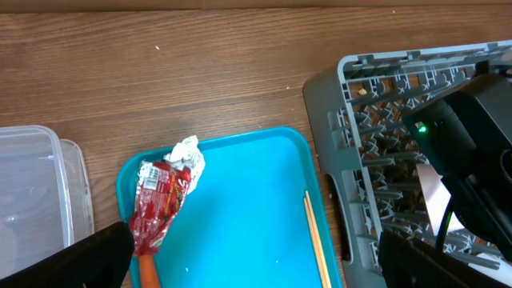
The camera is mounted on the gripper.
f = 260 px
Would the centre of the photo get closer to the red snack wrapper if the red snack wrapper were nudged slightly rightward?
=> Yes.
Splitting the photo down the middle, which half would be safe to throw away if the red snack wrapper is needed, left or right?
=> Right.
